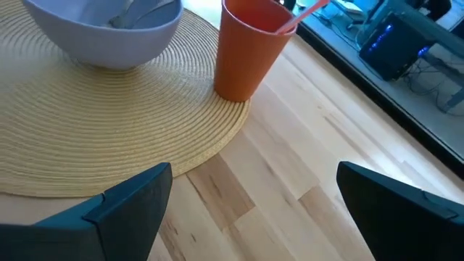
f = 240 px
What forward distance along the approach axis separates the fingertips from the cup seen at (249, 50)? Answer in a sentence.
The forward distance from the fingertips along the gripper's axis to the cup seen at (249, 50) is 6 inches.
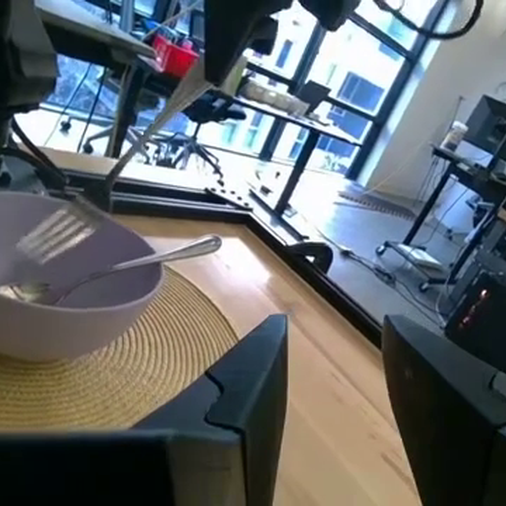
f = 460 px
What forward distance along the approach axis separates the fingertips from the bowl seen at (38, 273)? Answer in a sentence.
The forward distance from the fingertips along the gripper's axis to the bowl seen at (38, 273) is 9 inches.
